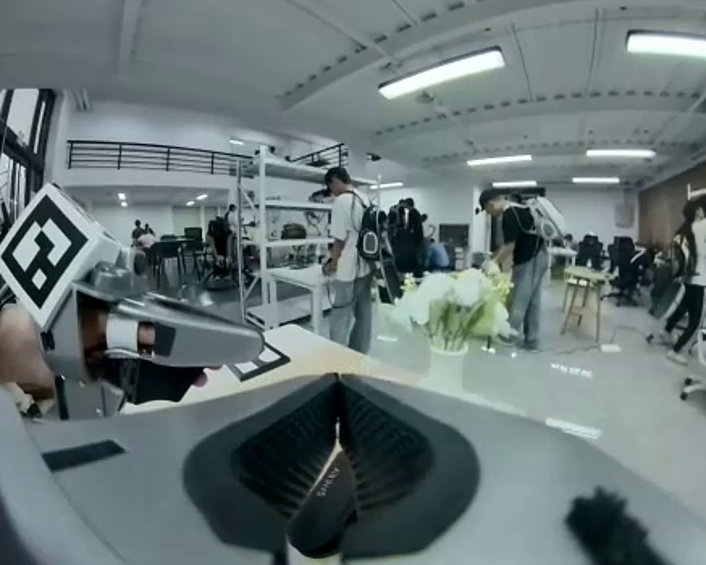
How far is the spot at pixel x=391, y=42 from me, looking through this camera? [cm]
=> 151
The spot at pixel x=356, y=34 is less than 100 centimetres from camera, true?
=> Nope
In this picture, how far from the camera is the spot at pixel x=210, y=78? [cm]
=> 193
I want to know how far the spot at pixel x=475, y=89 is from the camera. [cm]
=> 228
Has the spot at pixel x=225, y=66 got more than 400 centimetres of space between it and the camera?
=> Nope
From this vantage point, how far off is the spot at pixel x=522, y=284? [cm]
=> 199
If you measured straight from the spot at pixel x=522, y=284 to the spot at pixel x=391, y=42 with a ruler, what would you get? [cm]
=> 246
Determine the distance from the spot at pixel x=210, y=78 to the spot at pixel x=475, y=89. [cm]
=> 320
